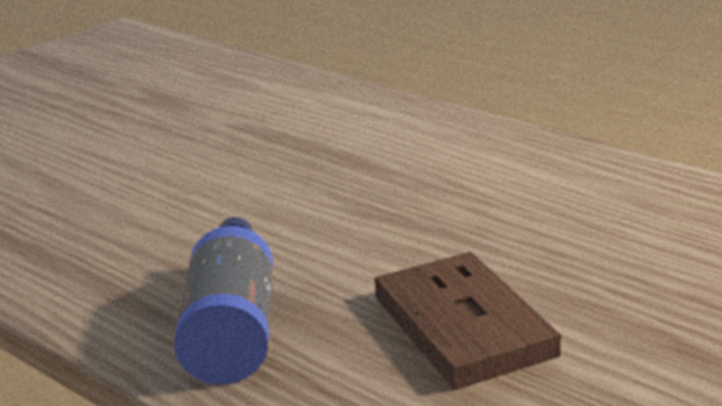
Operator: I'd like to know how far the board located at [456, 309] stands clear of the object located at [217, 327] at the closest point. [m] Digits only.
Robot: 0.08
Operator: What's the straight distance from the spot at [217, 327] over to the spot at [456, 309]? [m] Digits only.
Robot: 0.18
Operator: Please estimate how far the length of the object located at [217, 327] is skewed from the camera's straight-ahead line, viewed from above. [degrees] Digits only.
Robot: 1
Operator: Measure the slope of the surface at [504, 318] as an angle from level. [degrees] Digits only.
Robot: 0
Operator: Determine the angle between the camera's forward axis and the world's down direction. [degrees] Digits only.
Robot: 63
